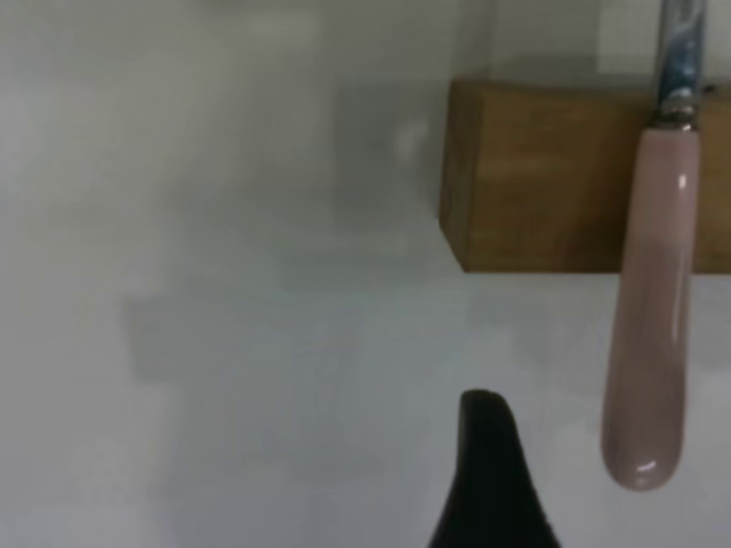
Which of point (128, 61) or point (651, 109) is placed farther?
point (128, 61)

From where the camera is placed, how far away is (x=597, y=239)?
0.441 feet

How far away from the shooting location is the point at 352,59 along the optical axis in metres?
0.15

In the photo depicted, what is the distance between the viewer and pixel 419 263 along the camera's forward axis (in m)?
0.17

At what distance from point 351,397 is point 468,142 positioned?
78 millimetres

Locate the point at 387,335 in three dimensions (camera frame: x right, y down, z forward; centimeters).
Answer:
(0.4, 1.3, 17.7)

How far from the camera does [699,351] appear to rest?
0.18 m

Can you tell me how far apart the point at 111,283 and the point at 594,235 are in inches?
4.34

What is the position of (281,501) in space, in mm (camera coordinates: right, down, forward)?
(-25, 61, 194)

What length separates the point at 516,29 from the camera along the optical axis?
0.15 metres

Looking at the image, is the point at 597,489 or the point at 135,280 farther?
the point at 597,489

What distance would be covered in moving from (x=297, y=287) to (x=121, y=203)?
0.04 metres

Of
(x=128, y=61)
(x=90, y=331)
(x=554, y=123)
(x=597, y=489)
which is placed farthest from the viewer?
(x=597, y=489)

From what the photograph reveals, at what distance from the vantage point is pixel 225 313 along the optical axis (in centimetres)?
17.2

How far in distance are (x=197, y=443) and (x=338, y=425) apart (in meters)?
0.04

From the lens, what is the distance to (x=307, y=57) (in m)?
0.15

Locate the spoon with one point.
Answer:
[652,304]

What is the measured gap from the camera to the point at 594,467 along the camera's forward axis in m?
0.20
